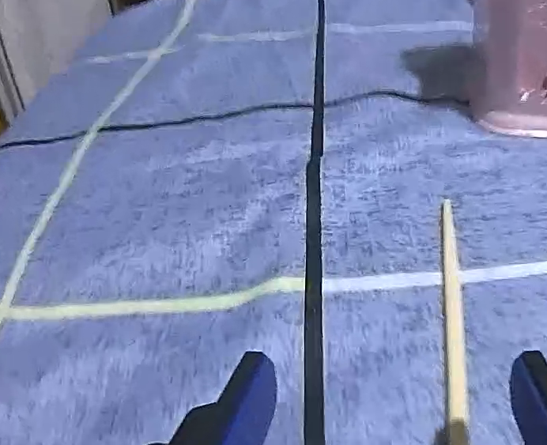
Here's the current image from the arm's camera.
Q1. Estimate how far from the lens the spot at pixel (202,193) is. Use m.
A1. Its depth is about 0.254 m.

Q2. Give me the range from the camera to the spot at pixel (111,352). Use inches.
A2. 7.4 in, roughly.

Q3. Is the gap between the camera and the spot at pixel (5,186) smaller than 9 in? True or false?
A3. false

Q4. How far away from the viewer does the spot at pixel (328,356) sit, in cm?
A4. 17.0 cm from the camera.

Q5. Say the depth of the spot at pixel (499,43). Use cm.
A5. It's roughly 23.9 cm from the lens.

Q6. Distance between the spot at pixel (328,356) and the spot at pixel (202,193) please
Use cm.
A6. It comes to 12.0 cm.

